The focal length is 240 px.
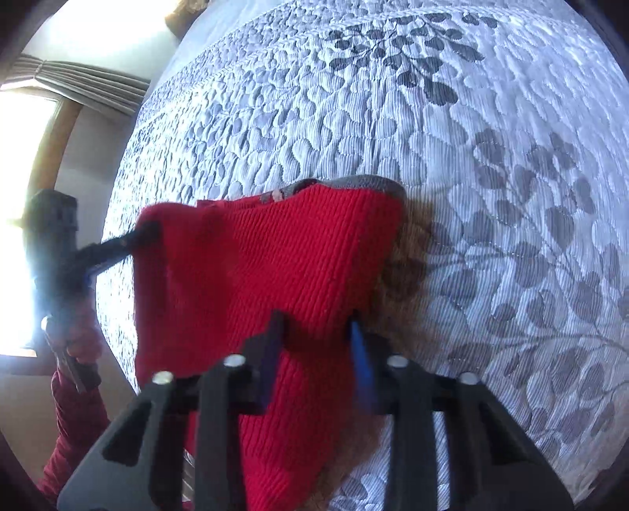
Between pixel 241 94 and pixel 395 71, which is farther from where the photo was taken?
pixel 241 94

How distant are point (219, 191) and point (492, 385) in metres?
0.285

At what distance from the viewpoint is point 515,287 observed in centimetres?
9.4

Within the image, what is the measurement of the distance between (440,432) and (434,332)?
0.064 metres

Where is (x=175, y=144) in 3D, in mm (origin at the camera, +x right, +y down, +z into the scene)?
(-234, -189, 319)

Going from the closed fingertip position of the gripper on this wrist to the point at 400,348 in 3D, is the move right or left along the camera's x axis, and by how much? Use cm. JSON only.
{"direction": "right", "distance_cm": 4.7}

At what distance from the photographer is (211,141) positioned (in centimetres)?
26.6

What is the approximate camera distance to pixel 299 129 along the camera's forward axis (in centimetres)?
19.3

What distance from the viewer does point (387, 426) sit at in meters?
0.117

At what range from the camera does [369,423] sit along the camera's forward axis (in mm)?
122

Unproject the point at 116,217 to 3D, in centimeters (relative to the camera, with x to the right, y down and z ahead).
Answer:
(-51.9, -10.7, 46.4)

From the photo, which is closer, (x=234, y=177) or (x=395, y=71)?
(x=395, y=71)

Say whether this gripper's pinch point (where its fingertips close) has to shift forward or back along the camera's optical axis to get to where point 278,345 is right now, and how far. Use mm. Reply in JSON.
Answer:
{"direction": "back", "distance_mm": 30}

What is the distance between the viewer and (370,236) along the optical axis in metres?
0.120

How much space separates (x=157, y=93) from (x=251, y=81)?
0.525 meters

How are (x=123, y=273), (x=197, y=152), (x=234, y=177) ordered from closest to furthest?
(x=234, y=177), (x=197, y=152), (x=123, y=273)

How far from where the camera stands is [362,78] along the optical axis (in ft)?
0.537

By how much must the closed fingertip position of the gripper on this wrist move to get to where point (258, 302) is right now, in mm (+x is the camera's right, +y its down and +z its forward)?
(-34, -12, 3)

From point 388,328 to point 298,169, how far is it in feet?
0.455

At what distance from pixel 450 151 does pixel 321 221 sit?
9.2 cm

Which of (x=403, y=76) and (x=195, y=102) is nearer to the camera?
(x=403, y=76)

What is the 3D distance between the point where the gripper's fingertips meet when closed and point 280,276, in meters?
0.034

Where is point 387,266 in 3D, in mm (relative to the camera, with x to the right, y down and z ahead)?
(42, 5, 138)

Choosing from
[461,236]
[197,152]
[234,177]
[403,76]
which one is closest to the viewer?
[461,236]

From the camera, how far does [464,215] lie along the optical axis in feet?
0.376

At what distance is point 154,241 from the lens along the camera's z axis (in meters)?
0.176

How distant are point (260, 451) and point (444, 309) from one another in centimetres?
12.8
